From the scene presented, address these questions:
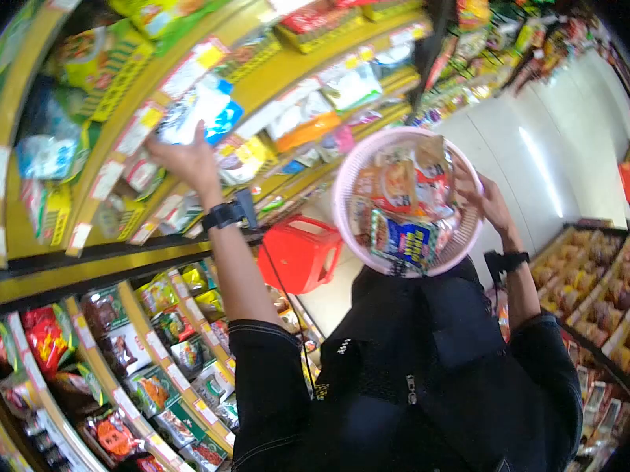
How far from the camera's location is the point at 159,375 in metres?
0.492

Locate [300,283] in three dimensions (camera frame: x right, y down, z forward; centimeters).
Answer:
(-6.4, 21.0, 105.9)

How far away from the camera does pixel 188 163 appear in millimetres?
341

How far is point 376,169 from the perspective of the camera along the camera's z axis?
0.515m

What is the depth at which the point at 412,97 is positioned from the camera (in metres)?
0.676

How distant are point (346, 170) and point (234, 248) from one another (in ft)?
0.954

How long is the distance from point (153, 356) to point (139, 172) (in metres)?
0.503

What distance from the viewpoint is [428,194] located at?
43.7cm

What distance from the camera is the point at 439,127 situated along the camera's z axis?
113.6 cm

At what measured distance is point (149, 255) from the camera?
0.889m

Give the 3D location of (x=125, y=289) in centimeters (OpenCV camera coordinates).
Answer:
(-57.9, 16.0, 56.1)

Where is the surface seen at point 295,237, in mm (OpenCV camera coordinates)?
(-82, 5, 1034)

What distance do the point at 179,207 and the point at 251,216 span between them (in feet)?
1.262

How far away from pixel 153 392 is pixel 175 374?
96 millimetres

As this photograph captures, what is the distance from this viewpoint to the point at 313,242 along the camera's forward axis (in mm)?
1029

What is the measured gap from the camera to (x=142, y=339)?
52.1 centimetres
